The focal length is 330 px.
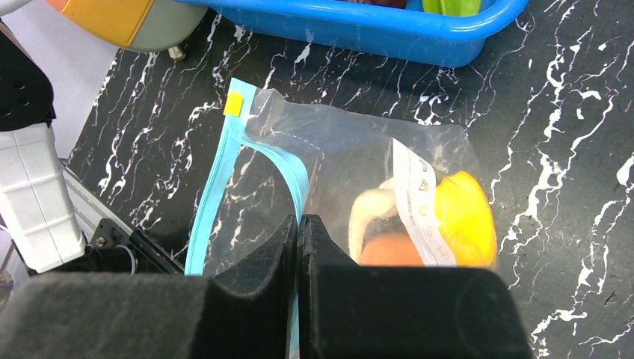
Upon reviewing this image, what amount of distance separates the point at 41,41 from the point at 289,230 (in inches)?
26.15

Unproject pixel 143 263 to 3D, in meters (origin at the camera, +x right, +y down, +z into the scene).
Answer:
(-0.264, 0.123, 0.490)

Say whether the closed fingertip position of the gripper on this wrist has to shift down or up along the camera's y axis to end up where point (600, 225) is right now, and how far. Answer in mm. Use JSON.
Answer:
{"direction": "down", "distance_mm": 21}

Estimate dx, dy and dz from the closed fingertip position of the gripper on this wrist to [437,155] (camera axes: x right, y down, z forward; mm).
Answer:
(138, -46, 200)

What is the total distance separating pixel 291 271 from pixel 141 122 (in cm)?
53.1

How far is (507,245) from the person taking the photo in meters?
0.315

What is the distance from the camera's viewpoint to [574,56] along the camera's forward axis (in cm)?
31.5

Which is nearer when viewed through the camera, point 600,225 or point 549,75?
point 600,225

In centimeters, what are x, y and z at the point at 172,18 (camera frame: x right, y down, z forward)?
(-20.5, -23.3, 45.4)

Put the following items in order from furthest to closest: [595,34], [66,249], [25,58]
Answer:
[66,249] > [595,34] > [25,58]

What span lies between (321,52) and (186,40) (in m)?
0.251

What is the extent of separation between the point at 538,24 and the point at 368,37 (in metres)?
0.176

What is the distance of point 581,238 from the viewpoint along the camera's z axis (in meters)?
0.293

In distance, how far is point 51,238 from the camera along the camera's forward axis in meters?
0.344

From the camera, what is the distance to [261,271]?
0.274 ft

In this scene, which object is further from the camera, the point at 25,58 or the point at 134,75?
the point at 134,75

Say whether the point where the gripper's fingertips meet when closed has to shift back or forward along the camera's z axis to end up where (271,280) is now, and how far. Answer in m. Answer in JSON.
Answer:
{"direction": "back", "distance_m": 0.076}

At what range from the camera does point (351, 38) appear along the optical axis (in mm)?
356

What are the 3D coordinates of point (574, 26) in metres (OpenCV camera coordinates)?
(0.255, -0.155, 0.318)

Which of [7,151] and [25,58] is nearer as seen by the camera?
[25,58]

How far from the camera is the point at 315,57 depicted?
0.428m

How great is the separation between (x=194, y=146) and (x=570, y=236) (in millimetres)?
474

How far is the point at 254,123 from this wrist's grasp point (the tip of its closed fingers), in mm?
86

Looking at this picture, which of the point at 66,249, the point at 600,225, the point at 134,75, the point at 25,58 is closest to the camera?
the point at 25,58

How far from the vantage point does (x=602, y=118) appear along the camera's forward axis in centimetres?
29.9

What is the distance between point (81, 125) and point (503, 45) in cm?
70.6

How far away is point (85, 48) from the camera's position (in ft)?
1.929
